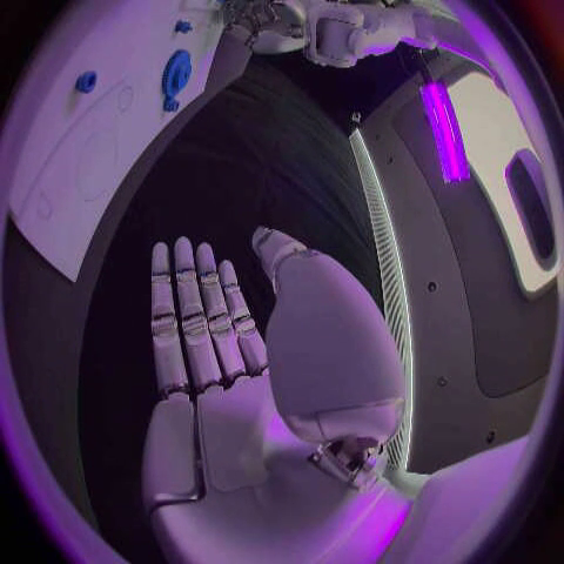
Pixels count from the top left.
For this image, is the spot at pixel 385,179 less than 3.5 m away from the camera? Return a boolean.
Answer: True
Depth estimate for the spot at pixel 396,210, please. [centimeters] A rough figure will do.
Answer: Approx. 154 cm
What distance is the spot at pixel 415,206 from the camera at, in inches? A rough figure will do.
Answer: Approx. 51 in
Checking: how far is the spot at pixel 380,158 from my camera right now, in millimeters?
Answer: Approx. 1775 mm
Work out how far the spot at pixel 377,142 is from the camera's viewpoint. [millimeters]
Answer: Approx. 1794 mm
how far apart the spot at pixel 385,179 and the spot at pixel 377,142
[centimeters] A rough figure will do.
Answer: Approx. 62 cm
